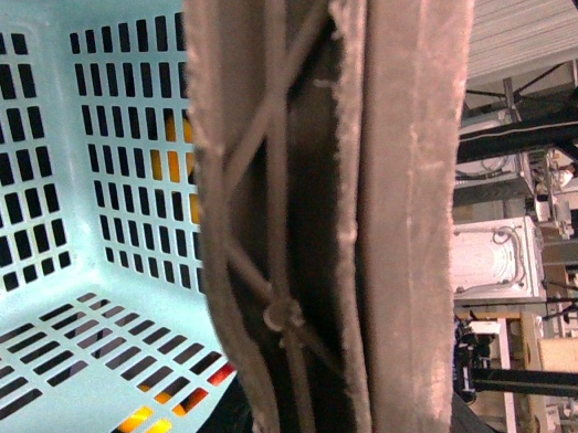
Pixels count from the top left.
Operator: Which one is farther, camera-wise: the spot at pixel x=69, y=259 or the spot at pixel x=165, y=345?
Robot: spot at pixel x=69, y=259
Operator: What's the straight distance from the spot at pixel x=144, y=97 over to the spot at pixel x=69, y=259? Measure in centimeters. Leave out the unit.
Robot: 14.6
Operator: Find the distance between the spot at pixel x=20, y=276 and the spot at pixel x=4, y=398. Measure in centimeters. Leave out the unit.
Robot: 9.5
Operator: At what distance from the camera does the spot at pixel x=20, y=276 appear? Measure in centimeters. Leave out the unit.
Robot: 32.1
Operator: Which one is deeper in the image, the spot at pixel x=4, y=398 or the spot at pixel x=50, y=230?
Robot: spot at pixel x=50, y=230
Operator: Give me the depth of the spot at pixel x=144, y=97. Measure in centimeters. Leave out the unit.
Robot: 29.6
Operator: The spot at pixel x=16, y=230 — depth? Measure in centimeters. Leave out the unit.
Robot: 31.4
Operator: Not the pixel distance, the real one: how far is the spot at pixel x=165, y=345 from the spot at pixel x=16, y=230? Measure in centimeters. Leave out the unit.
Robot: 13.6
